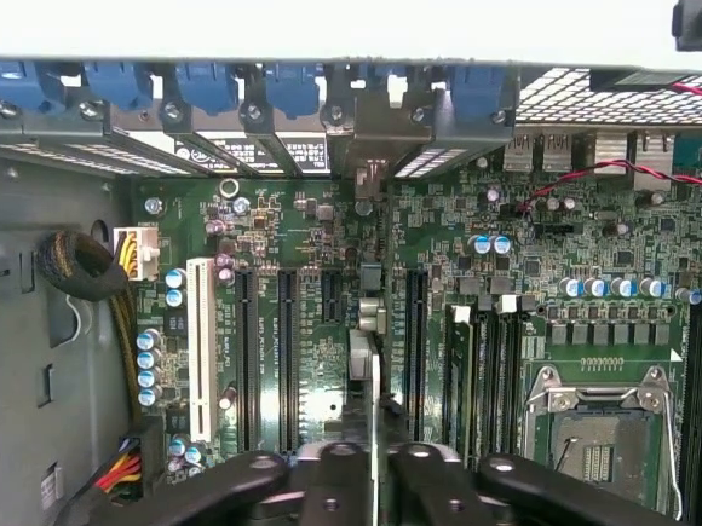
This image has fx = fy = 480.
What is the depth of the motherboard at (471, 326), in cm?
23.8
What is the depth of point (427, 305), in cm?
23.2
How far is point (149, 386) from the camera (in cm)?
22.5
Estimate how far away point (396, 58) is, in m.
0.078
